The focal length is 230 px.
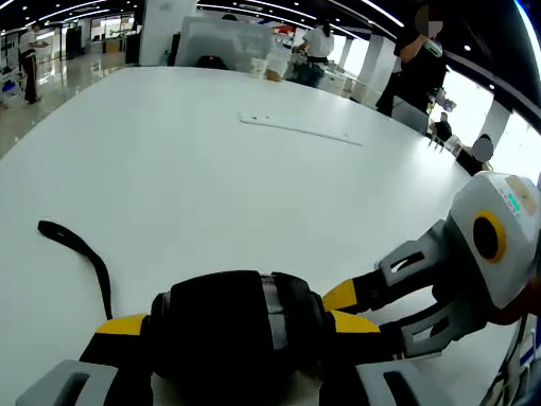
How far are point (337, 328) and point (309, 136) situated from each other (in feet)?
1.409

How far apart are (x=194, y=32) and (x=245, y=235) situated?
1058 millimetres

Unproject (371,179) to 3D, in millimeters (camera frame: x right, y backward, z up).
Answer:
(194, -396, 45)

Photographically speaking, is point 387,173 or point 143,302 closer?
point 143,302

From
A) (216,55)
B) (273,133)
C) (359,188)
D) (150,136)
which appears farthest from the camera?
(216,55)

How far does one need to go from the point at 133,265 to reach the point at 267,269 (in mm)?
118

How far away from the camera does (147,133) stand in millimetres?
314

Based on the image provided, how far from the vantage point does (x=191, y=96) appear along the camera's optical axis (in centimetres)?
48.9

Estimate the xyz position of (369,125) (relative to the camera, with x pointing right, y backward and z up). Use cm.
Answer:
(38.5, -76.3, 29.5)

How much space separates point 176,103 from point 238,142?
0.711 ft

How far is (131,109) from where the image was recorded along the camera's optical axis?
14.69 inches

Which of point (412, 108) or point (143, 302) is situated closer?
point (143, 302)

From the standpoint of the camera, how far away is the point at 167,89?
20.08 inches

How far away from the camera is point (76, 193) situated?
0.188m

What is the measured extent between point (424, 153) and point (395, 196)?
683mm

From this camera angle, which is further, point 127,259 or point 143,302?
point 127,259

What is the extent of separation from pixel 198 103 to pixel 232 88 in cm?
21.4

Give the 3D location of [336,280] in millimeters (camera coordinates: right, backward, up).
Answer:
(67, -205, -75)

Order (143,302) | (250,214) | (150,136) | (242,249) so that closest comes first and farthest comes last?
(143,302) → (242,249) → (250,214) → (150,136)

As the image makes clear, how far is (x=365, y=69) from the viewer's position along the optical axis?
4787 millimetres

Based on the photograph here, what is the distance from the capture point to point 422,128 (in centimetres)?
125.7

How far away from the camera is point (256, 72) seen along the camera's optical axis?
0.803 metres

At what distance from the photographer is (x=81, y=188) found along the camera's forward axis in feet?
0.640
